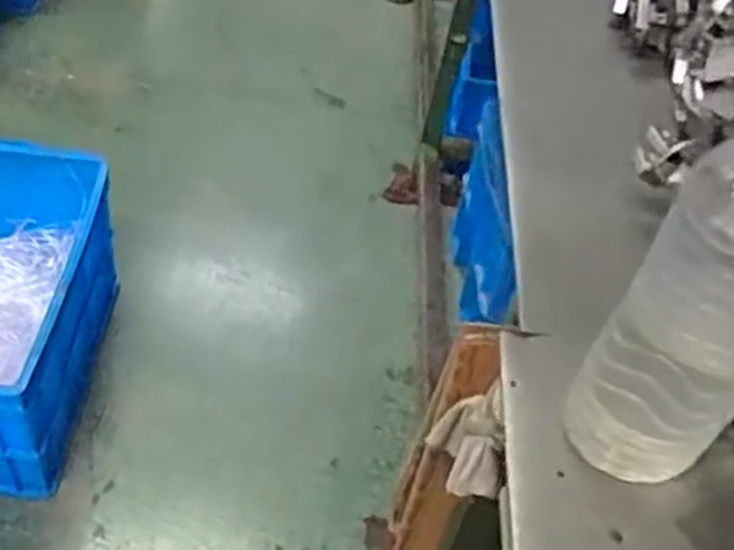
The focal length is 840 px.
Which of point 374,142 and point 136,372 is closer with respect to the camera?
point 136,372

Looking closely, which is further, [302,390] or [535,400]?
[302,390]

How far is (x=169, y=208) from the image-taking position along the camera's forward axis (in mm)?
1995

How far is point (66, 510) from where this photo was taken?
4.358 feet

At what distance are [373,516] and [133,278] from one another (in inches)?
29.12

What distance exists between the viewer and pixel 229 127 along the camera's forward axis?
7.138 feet

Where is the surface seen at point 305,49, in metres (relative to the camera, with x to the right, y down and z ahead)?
(-0.177, -0.612, 2.317)

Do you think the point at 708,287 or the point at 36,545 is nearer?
the point at 708,287

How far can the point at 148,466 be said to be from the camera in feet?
4.55

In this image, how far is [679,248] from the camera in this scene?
55.4cm

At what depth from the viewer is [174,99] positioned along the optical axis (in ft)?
7.23

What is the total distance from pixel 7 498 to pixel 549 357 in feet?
3.25

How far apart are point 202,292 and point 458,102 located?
0.71 m

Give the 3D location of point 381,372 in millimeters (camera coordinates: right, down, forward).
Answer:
(20, 184, 1607)

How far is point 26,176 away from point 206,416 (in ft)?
1.85

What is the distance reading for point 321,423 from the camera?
151.6 centimetres

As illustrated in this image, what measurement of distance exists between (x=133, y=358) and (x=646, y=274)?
3.822 ft

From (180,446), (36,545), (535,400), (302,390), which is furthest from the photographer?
(302,390)

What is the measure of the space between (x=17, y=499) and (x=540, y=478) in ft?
3.24

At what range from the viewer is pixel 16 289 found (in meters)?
1.44

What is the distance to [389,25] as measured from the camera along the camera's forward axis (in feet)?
7.75

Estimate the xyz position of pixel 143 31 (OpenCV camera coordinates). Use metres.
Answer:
(-0.630, -0.686, 2.315)

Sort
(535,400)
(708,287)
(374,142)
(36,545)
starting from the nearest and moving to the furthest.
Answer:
(708,287) < (535,400) < (36,545) < (374,142)
